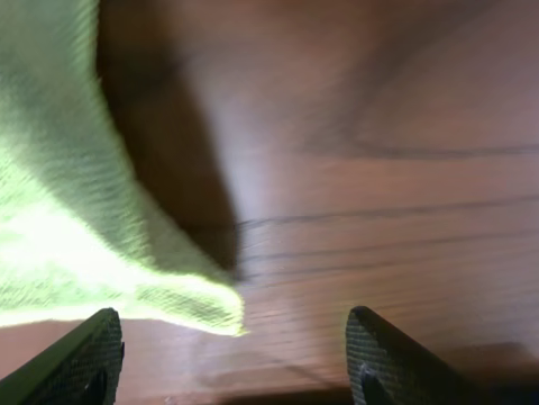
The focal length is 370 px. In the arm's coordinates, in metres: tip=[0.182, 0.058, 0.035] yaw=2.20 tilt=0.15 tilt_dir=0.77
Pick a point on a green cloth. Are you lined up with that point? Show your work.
Green cloth: pixel (24, 234)
Spot straight below the gripper: (226, 221)
Error right in the picture ~ -0.078 m
Error up in the picture ~ -0.005 m
Picture right, in the arm's axes = (cos(yaw), sin(yaw)) = (cos(2.20), sin(2.20)) = (-0.589, 0.808)
Picture up, in the arm's axes = (-sin(yaw), cos(yaw)) = (-0.808, -0.589)
Move = error right * picture right + error up * picture up = -0.078 * (-0.589, 0.808) + (-0.005) * (-0.808, -0.589) = (0.050, -0.060) m
Target = tip + move = (0.182, 0.058) + (0.050, -0.060) = (0.232, -0.002) m
Length of the move = sqrt(0.050**2 + (-0.060)**2) = 0.078 m
Lined up (within 0.02 m)? 0.078 >= 0.02, so no
